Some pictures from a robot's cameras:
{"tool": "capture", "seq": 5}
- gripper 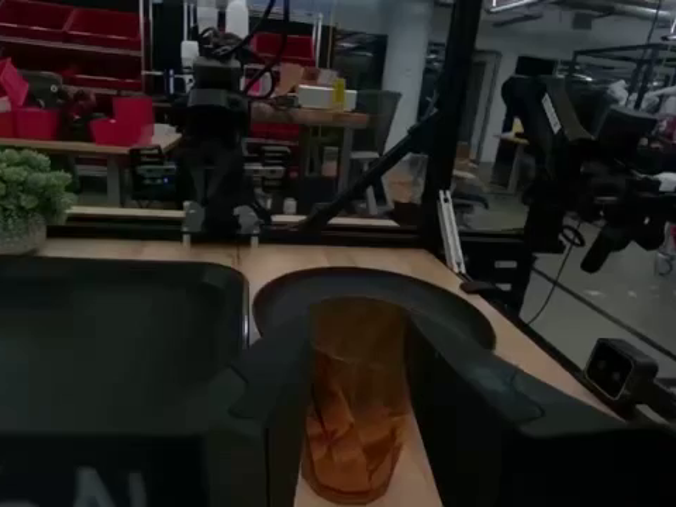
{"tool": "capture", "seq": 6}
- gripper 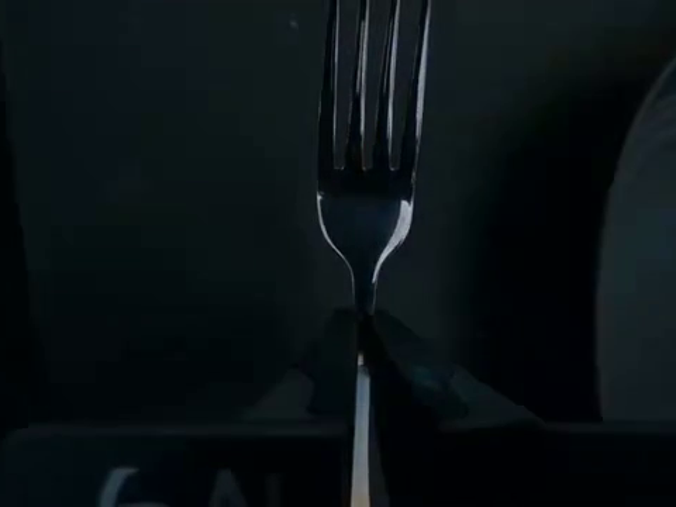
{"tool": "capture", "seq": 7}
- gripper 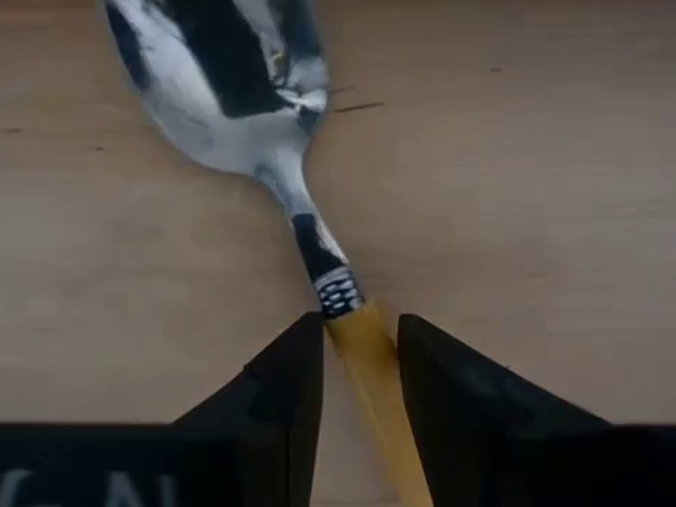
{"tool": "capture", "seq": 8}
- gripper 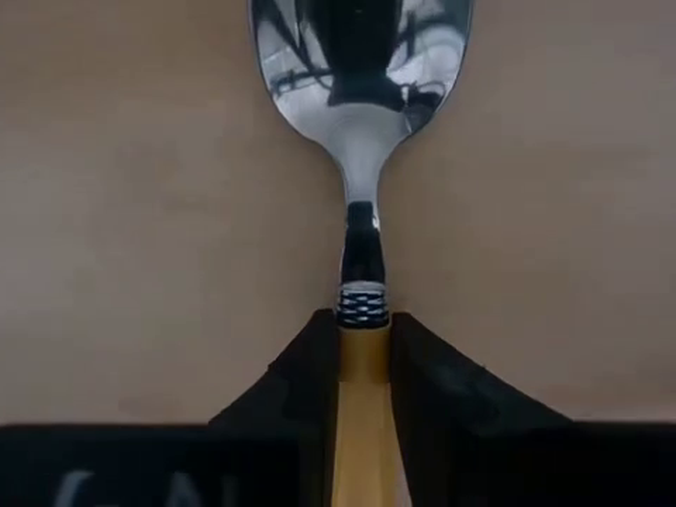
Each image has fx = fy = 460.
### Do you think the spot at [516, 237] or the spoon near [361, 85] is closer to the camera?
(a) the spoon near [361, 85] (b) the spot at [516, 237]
(a) the spoon near [361, 85]

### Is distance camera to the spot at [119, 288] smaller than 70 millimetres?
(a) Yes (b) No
(b) No

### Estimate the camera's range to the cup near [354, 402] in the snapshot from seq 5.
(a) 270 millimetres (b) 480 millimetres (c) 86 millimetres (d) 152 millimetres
(a) 270 millimetres

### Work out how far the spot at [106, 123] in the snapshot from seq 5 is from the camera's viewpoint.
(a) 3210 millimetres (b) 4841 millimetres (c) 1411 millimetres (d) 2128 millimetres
(d) 2128 millimetres

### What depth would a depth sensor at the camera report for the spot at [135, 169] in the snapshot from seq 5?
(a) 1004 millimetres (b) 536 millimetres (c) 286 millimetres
(b) 536 millimetres

